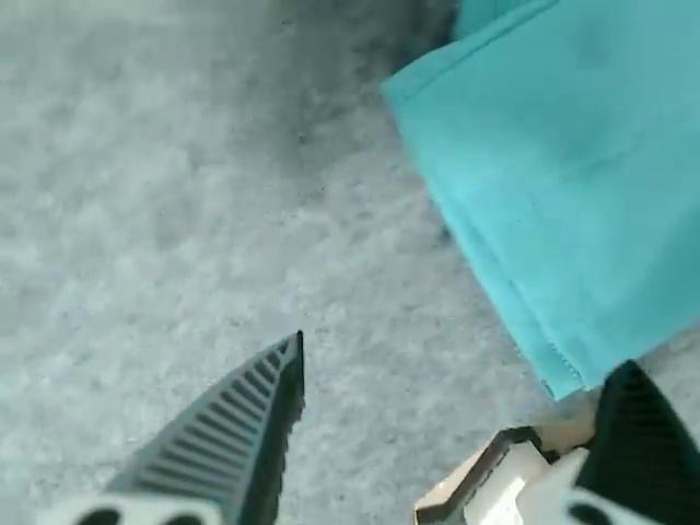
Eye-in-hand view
Is the distance from the camera to pixel [558, 468] greater than the distance to pixel [389, 70]? Write 1 for yes and 0 for no.

1

Relative to the camera, is pixel [594, 77] farther off than pixel [321, 369]? Write 1 for yes and 0 for no.

0

what's the real distance pixel [321, 369] to pixel [389, 70]
In cm, please. Just the number.

11.5

